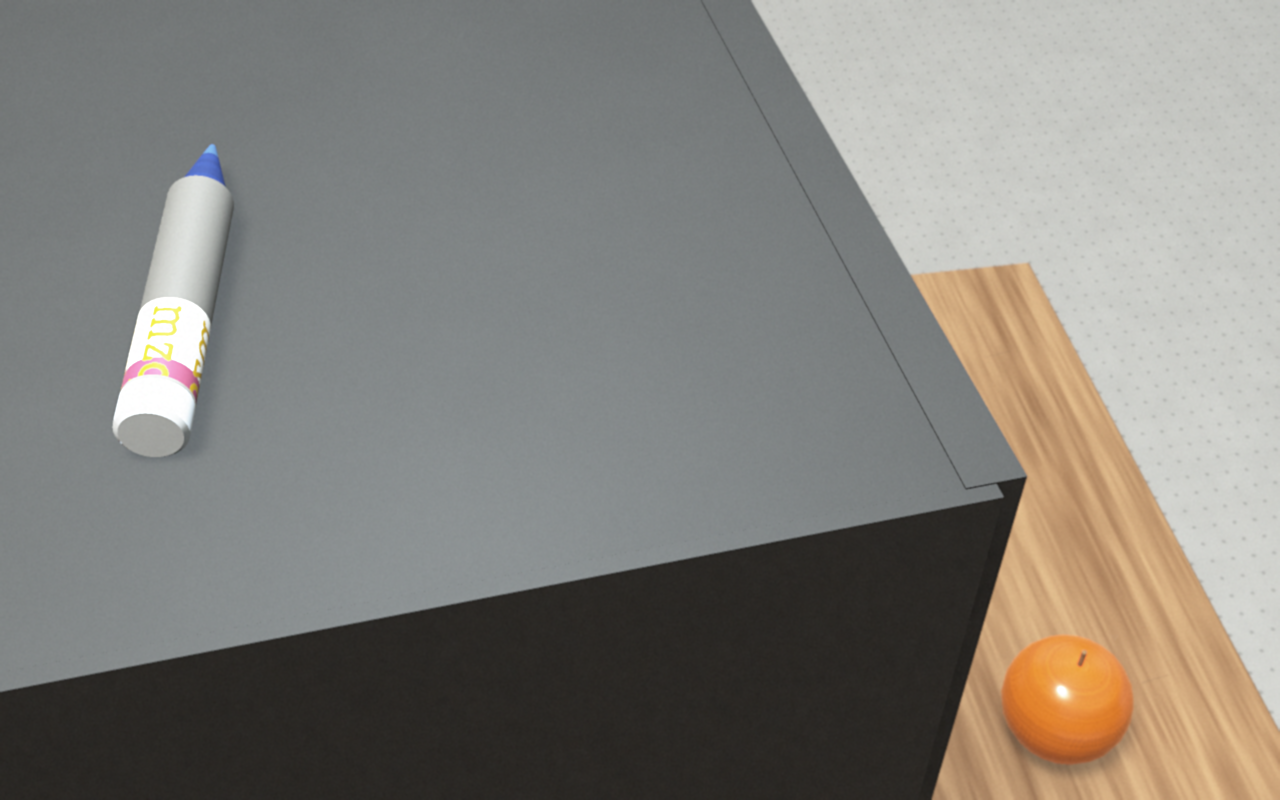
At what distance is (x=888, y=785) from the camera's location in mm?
383

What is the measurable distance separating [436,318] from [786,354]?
74mm

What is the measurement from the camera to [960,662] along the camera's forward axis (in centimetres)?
36.0

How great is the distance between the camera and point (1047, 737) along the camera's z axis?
0.772 m

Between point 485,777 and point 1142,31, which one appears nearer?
point 485,777

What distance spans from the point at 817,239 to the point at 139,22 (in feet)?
0.609

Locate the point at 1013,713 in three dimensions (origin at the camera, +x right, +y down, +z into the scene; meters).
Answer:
(0.178, 0.150, 0.784)

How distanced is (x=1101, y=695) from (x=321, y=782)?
0.530m

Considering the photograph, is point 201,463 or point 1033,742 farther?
point 1033,742

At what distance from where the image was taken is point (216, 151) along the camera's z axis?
0.370 meters

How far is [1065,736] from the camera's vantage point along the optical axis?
768mm

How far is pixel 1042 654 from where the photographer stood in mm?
784

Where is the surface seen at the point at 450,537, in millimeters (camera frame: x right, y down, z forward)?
(-35, 25, 303)

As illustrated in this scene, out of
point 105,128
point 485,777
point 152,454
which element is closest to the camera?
point 152,454

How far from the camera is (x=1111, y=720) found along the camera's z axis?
76.8cm

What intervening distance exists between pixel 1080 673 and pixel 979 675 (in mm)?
76

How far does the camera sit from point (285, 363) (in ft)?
1.096

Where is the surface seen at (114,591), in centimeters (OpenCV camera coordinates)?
(-9.3, 3.4, 29.2)

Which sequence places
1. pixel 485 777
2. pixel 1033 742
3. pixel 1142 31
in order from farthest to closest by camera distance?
pixel 1142 31 > pixel 1033 742 > pixel 485 777

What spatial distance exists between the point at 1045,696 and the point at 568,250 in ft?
1.605

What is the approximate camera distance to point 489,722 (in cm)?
32.2

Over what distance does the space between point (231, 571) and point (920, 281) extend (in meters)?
0.805
